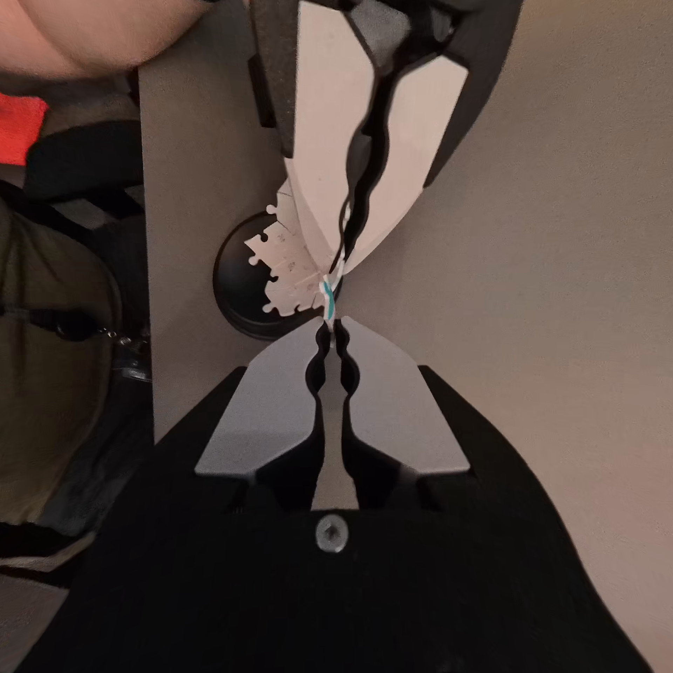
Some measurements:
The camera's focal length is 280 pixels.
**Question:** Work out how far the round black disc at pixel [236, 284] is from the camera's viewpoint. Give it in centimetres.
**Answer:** Looks like 18.3 centimetres.

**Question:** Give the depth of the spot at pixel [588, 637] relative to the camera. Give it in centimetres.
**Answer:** Roughly 4.1 centimetres from the viewpoint.

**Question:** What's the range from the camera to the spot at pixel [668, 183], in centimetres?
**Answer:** About 15.9 centimetres from the camera.

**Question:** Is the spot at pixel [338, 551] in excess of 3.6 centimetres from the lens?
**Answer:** Yep

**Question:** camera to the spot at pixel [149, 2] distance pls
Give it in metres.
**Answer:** 0.190 metres, roughly.

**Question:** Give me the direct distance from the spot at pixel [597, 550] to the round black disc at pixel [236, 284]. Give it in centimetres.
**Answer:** My estimate is 25.1 centimetres.

